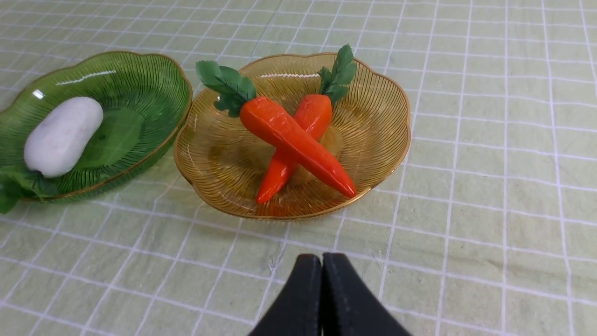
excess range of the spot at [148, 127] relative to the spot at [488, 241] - 15.5 centimetres.
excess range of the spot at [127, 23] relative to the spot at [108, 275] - 31.2 centimetres.
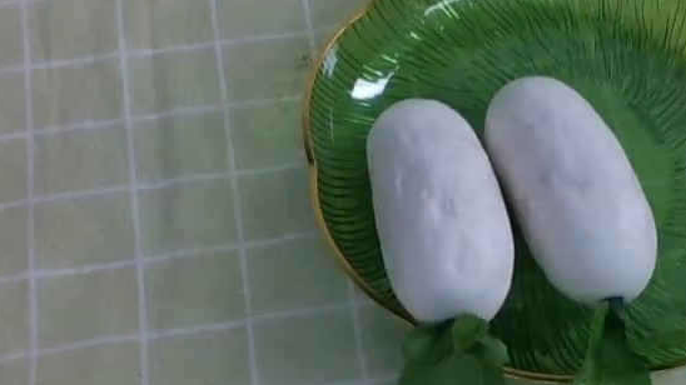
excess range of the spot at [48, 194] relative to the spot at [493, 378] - 10.1 centimetres.
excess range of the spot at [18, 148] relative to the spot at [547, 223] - 9.8 centimetres.
